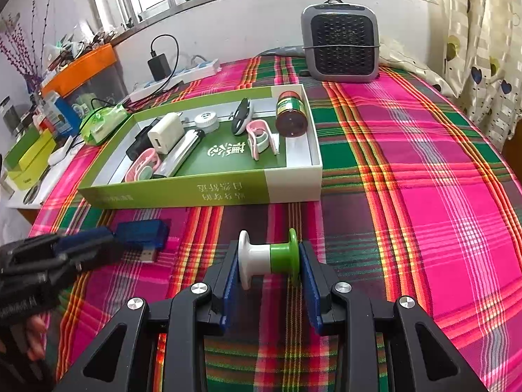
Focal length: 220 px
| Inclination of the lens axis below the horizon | 48 deg |
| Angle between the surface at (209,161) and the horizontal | 4 deg |
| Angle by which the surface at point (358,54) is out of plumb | 4 deg |
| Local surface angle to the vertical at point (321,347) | 90 deg |
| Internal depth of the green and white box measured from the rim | 0.04 m |
